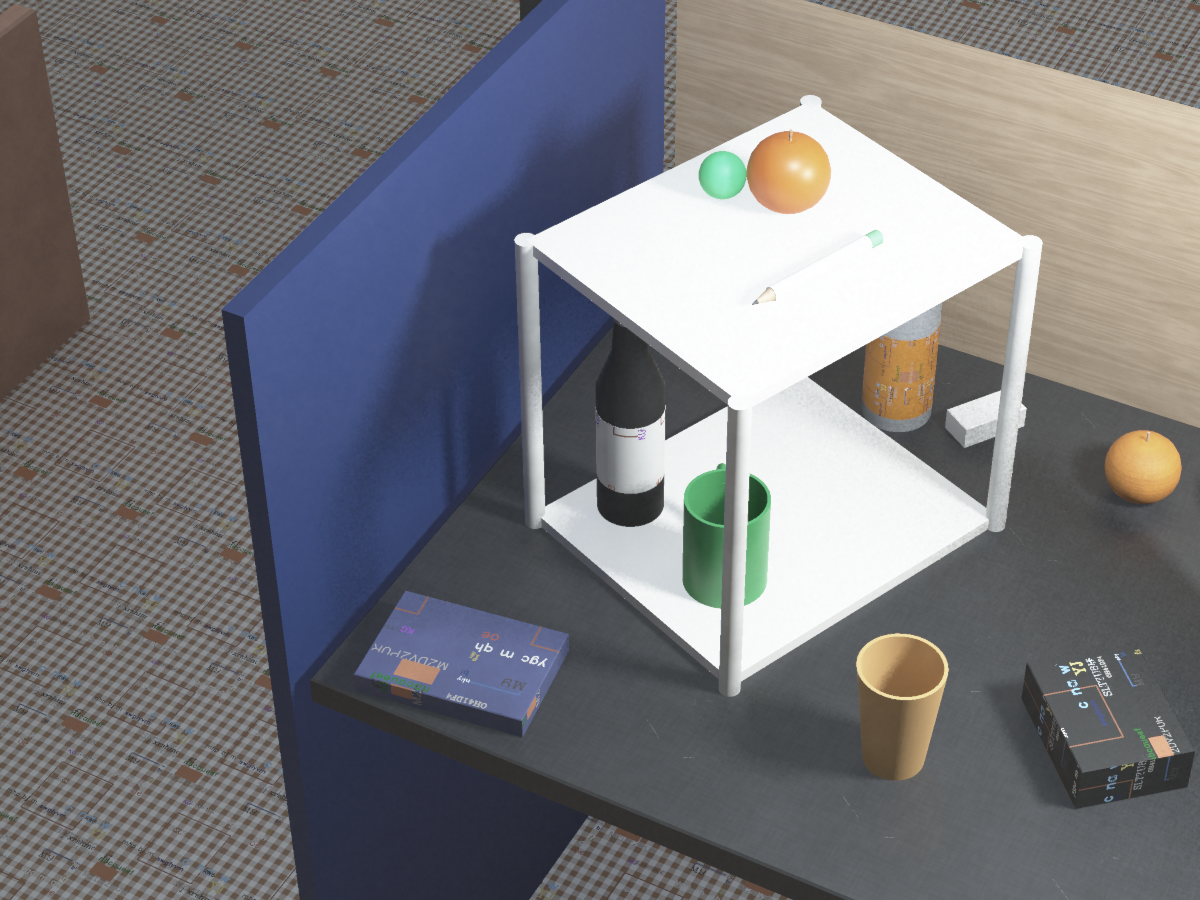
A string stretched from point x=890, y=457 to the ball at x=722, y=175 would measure 0.37 m.
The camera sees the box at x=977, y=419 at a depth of 2.39 m.
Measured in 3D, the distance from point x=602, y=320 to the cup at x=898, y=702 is 0.66 m.
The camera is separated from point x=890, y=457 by 2.37 m.
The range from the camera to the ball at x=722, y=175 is 2.13 m.
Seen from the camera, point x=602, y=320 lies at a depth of 2.54 m.
